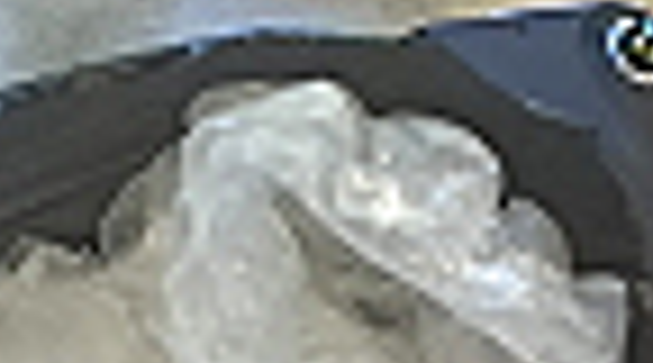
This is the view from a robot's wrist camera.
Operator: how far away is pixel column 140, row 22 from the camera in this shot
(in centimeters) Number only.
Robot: 80.5
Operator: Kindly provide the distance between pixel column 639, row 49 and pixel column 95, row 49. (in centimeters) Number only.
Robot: 48.0
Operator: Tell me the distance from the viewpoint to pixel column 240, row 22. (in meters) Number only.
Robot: 0.841
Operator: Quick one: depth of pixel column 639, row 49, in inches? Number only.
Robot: 24.3
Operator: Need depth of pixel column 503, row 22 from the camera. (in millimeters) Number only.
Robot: 601
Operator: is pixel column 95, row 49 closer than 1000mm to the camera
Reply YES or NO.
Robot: YES
